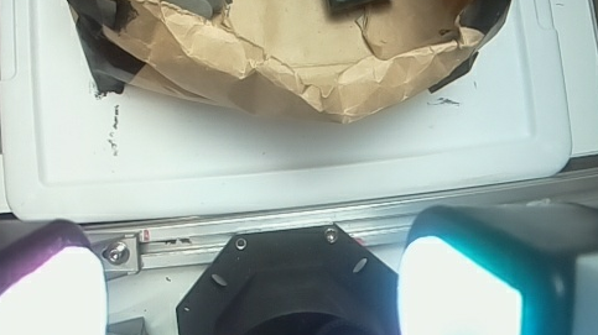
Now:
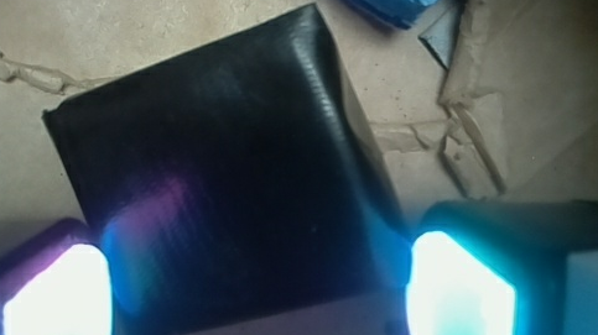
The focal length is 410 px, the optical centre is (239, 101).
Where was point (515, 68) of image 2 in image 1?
out of view
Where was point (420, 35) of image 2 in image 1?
out of view
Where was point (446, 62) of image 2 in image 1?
out of view
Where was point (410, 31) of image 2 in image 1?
out of view
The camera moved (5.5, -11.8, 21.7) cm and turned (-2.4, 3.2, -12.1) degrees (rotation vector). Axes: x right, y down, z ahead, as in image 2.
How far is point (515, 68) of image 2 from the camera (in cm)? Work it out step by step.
Match in image 1: out of view, so can't triangulate
Depth ≈ 8.1 cm
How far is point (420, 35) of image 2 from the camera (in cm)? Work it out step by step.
Match in image 1: out of view, so can't triangulate
Depth ≈ 8.4 cm
